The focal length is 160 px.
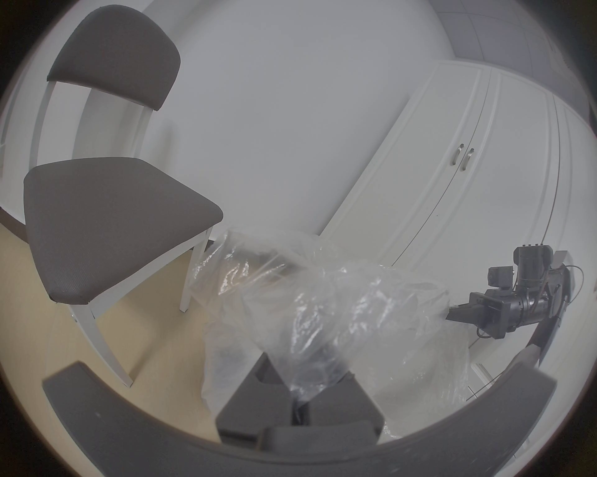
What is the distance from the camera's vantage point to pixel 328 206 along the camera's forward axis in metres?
1.072

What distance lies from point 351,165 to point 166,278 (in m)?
1.176

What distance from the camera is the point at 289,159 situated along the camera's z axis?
766mm

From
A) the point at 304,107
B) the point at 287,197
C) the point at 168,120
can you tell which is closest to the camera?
the point at 168,120

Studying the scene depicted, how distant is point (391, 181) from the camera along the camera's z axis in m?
0.626

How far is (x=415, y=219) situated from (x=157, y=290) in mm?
1030

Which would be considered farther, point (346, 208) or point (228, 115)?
point (346, 208)

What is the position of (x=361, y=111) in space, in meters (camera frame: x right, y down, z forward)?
(0.370, -0.743, 0.747)

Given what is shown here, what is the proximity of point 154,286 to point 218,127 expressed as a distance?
695mm

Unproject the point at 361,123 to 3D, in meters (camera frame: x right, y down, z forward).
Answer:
(0.379, -0.690, 0.794)

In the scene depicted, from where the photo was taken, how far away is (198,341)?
17.47 inches

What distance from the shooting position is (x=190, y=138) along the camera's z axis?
512mm

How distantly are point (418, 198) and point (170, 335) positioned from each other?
1.021 m

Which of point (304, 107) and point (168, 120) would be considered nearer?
point (168, 120)

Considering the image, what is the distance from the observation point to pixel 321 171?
0.889m

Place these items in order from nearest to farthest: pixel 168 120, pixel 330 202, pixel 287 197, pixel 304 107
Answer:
pixel 168 120 → pixel 304 107 → pixel 287 197 → pixel 330 202

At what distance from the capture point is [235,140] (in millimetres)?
606

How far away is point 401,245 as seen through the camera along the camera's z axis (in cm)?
54.5

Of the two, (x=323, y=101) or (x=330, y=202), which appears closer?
(x=323, y=101)

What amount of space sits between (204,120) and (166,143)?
0.177 m

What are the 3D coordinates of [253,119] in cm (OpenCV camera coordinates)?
(-19.0, -51.8, 58.4)

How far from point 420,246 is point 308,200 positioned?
2.174 feet

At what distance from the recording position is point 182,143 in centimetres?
50.8
